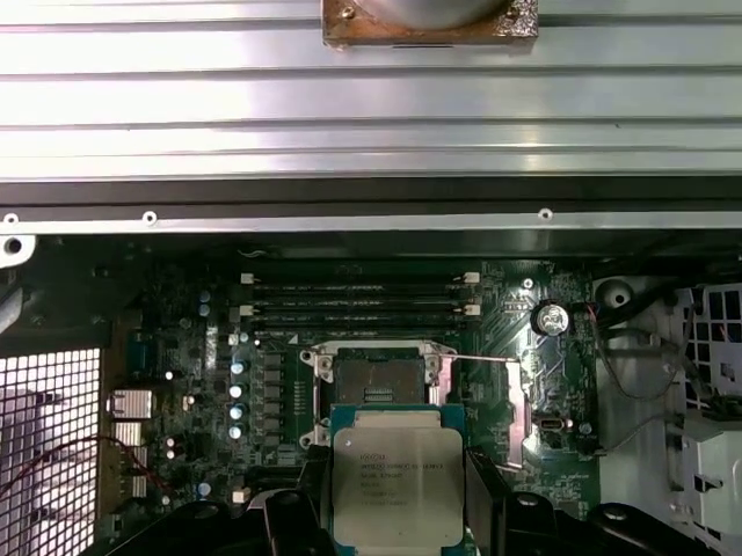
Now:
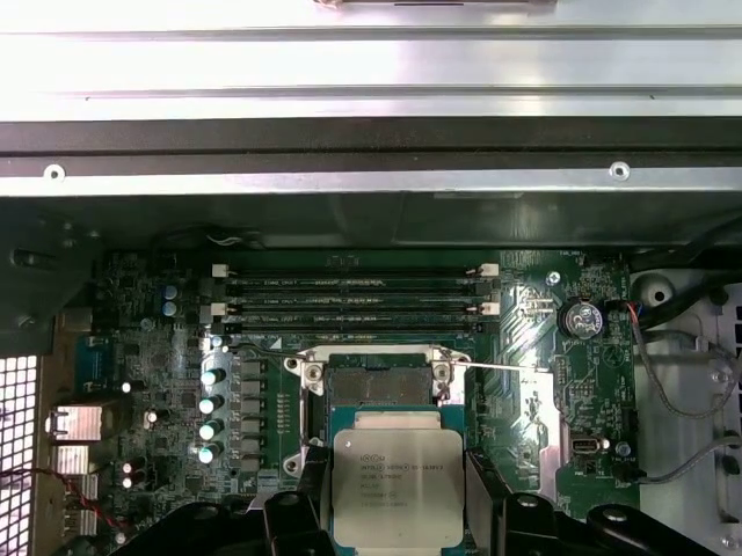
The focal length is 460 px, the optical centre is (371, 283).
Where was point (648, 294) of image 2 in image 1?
[610, 297]
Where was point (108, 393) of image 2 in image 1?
[153, 380]
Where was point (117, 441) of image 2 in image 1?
[160, 421]
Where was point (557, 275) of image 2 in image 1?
[530, 281]
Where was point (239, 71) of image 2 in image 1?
[260, 106]
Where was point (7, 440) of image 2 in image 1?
[80, 416]
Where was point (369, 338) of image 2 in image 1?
[371, 335]
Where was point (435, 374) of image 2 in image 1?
[427, 365]
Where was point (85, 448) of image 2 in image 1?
[138, 425]
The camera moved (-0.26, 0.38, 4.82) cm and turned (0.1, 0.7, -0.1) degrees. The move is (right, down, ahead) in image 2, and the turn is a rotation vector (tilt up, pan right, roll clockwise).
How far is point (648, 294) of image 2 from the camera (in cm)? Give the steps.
Match in image 1: (610, 297)
Lens distortion: small
Without the rotation = (610, 297) rotated by (-0.1, -0.7, 0.1) degrees = (603, 298)
Shift in x = 603 - 648 = -45 px
Pixels from centre = 603 - 371 = 232 px
Depth = (focal length * move right - pixels from centre * move ahead) / shift = (460 * (-0.26) - 232 * 4.82) / (-45) = (-119.6 - 1118.24) / (-45) = -1237.84 / (-45) = 27.5 cm
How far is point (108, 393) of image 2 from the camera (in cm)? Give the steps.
Match in image 1: (153, 380)
Lens distortion: small
Without the rotation = (153, 380) rotated by (-0.1, -0.7, 0.1) degrees = (146, 381)
Shift in x = 146 - 108 = 38 px
Pixels from centre = 146 - 371 = -225 px
Depth = (focal length * move right - pixels from centre * move ahead) / shift = (460 * (-0.26) - (-225) * 4.82) / 38 = (-119.6 - (-1084.5)) / 38 = 964.9 / 38 = 25.4 cm
